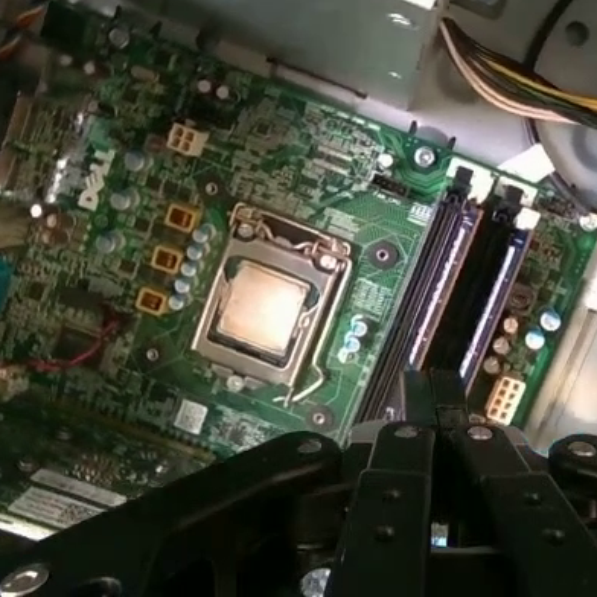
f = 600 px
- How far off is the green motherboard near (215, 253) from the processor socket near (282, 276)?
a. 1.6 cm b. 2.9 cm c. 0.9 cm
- b. 2.9 cm
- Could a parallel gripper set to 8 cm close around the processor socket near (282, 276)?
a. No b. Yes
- b. Yes
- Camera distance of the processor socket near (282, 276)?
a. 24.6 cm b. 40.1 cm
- a. 24.6 cm
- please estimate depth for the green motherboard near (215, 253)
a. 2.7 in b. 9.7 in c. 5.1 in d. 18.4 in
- b. 9.7 in
